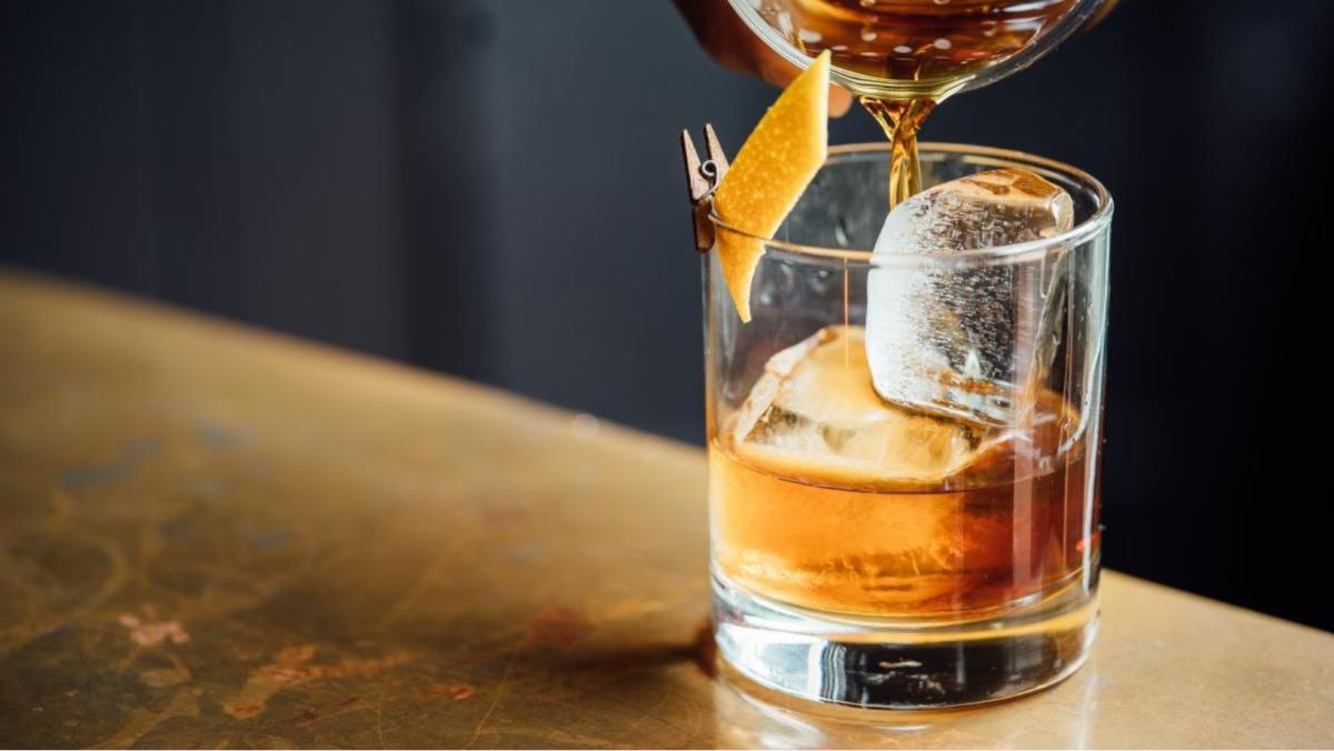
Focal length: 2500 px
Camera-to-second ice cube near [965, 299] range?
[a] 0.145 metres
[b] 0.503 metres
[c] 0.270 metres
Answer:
[b]
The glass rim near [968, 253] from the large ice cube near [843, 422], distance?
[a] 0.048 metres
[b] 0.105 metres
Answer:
[a]
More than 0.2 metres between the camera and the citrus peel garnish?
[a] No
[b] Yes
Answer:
[b]
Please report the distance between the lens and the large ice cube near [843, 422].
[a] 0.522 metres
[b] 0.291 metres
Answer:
[a]
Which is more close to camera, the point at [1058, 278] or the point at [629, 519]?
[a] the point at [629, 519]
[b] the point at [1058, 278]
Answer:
[b]
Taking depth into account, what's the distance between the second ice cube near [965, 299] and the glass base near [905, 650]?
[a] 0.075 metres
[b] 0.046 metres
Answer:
[a]
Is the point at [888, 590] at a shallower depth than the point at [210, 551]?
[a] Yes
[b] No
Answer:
[a]
